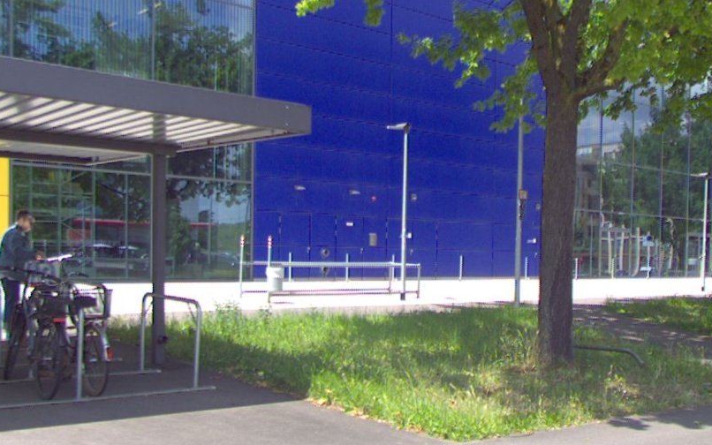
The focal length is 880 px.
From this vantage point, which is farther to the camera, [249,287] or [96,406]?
[249,287]

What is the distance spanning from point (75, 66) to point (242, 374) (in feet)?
12.5

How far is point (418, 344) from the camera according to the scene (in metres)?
12.2

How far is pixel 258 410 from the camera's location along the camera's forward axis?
7.67 m

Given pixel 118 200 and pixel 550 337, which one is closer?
pixel 550 337

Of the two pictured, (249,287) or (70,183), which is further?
(70,183)

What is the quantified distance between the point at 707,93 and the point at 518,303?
607 centimetres

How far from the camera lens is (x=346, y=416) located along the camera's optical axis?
761cm

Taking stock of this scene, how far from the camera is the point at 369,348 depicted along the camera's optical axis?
38.1ft

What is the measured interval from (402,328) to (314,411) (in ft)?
19.6

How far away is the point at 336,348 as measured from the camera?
34.8 feet

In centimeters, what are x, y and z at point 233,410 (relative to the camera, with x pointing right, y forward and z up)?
(-106, 755, -158)

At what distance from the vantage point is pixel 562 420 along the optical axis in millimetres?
7802

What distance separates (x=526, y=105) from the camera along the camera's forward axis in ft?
41.3

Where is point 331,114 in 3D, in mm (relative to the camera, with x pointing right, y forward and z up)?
(-800, 29266, 3402)

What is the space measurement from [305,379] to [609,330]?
835 cm

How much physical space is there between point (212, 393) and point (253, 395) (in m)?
0.40

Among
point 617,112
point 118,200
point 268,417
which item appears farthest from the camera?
point 118,200

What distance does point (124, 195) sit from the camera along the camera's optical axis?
41598 mm

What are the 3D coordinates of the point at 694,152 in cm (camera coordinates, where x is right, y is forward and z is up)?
(2527, 6548, 499)

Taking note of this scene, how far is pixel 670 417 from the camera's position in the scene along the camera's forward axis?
8.32 metres

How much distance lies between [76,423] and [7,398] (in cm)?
129

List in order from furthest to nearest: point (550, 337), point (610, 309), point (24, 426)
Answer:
point (610, 309) > point (550, 337) > point (24, 426)
